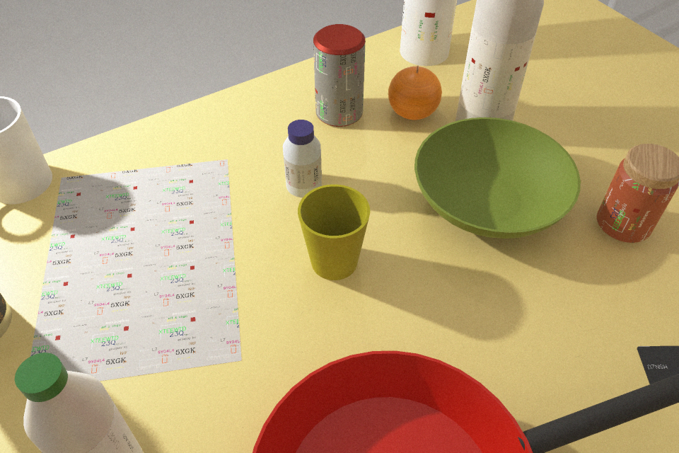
Query: Estimate how far from the lens the cup located at (334,219) is. I need it in metres. Number only.
Result: 0.706
Query: Can you tell me whether the jar located at (639,192) or the bottle located at (70,410) is closer to the camera?
Result: bottle
Query: Estimate depth: the spot at (8,321). I need it in metres. Number only.
Result: 0.662
